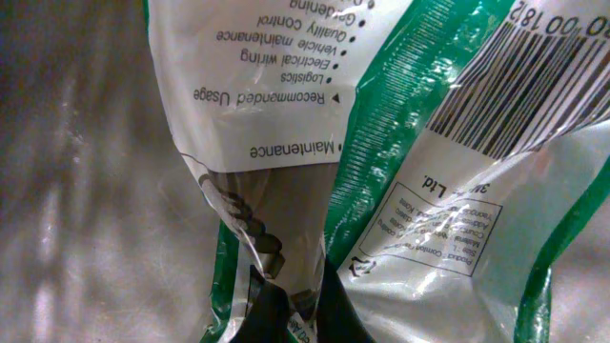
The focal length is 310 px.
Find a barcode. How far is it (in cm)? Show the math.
Pixel: (528, 94)
Edges: (514, 154), (527, 30)
Apparent size = √((527 − 514)² + (154 − 30)²) = 125 px
Actual size ≈ 4.0 cm
Distance = focal length × actual size / apparent size = 310 × 4.0 / 125 = 9.9 cm
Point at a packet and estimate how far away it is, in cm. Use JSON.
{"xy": [467, 198], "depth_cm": 10.8}
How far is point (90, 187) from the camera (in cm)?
9.9
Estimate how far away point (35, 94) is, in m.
0.087
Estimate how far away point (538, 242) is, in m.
0.116
